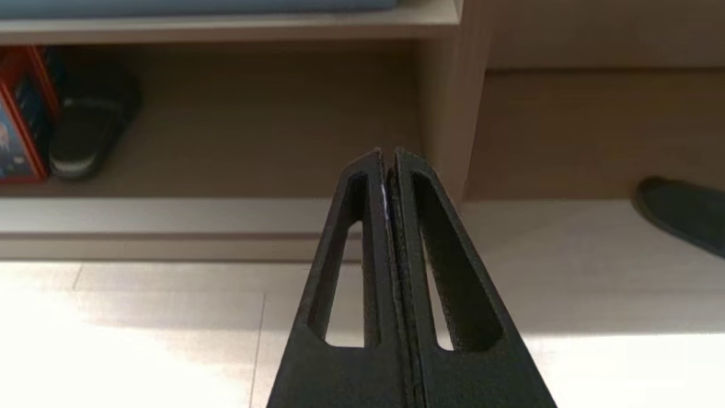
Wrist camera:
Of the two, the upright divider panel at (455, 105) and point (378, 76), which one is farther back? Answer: point (378, 76)
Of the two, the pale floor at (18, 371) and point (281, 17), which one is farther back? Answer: the pale floor at (18, 371)
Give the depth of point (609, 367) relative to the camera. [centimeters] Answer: Looks like 86.2 centimeters.
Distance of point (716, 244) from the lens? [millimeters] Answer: 980 millimeters from the camera.
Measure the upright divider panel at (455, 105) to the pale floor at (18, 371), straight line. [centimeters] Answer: roughly 72.5 centimeters
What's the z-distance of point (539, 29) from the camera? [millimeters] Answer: Estimated at 1255 millimeters.
